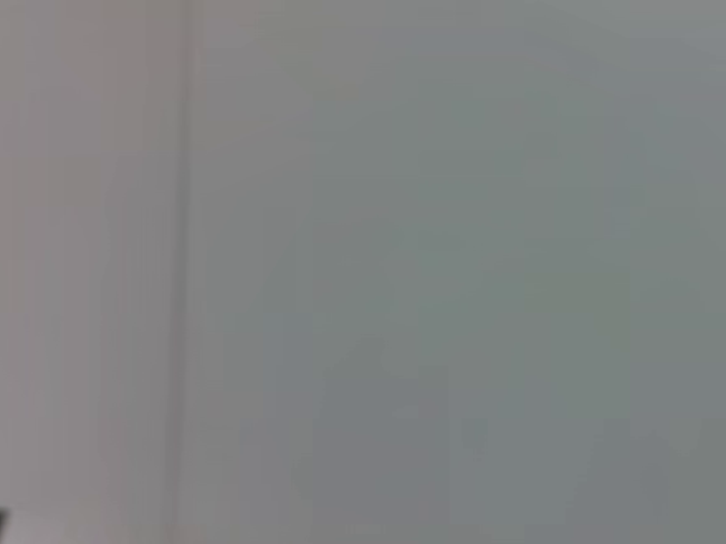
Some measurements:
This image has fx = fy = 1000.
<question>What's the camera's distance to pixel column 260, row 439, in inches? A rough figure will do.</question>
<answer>21 inches</answer>
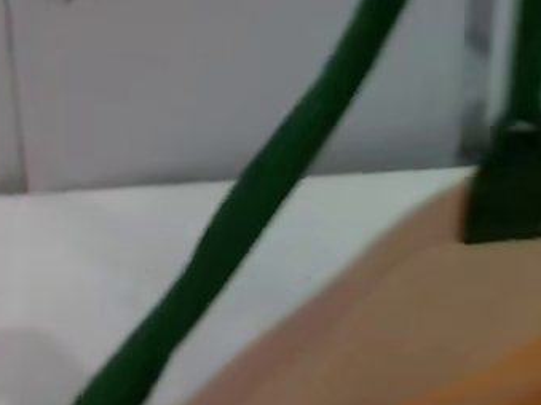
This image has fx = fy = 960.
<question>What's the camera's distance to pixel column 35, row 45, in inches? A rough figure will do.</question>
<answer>32 inches</answer>
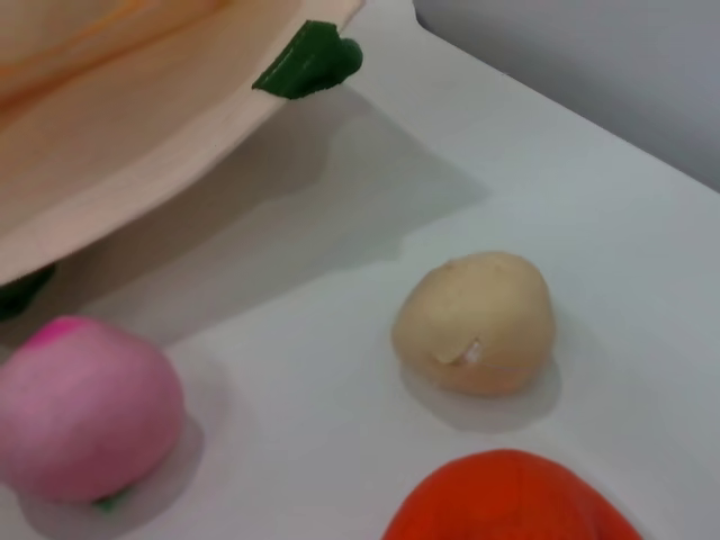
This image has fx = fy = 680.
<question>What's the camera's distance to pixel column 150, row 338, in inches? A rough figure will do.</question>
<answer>12 inches</answer>
